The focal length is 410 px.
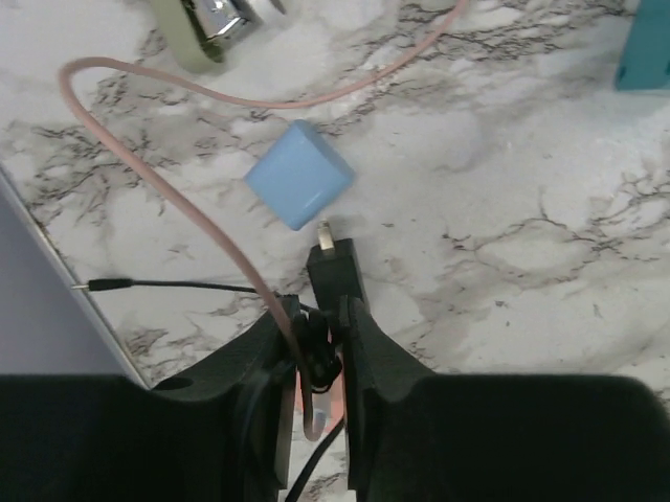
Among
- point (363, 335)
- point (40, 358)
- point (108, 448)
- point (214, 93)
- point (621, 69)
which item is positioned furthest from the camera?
point (40, 358)

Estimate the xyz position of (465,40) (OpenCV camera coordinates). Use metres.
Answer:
(0.062, -0.106, 0.200)

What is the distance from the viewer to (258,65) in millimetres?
221

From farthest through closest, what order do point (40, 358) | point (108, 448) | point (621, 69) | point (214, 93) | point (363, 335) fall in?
point (40, 358) → point (214, 93) → point (621, 69) → point (363, 335) → point (108, 448)

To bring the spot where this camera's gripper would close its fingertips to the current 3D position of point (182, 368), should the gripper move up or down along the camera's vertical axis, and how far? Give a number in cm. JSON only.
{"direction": "down", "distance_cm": 6.5}

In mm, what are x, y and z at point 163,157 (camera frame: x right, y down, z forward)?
(-106, -60, 249)

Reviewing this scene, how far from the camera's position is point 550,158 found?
0.695 feet

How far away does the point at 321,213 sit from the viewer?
24.4 cm

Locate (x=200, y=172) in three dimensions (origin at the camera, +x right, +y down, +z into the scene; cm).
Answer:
(-8.4, -5.1, 24.8)

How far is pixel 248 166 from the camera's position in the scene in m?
0.241

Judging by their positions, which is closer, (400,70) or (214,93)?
(400,70)

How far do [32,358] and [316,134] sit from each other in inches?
10.37

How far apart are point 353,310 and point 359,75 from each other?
14.3 cm

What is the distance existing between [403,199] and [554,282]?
9.9 cm

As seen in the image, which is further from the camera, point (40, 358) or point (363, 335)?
point (40, 358)

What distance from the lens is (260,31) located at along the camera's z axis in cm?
21.4

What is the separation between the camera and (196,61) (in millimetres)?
201

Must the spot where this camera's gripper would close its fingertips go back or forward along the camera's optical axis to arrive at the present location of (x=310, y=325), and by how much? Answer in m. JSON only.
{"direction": "back", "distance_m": 0.032}

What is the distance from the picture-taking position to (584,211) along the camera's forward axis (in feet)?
0.715

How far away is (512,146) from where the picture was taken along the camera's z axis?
0.213 metres

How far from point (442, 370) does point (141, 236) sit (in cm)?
21.7

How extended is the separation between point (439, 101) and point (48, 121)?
0.778 feet

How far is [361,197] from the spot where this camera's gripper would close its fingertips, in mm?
104

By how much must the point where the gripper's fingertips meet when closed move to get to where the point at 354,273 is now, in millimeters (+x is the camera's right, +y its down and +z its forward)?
(15, -9, 73)

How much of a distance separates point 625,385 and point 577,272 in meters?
0.225

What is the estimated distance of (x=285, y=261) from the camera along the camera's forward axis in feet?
0.850

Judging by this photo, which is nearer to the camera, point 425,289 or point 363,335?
point 363,335
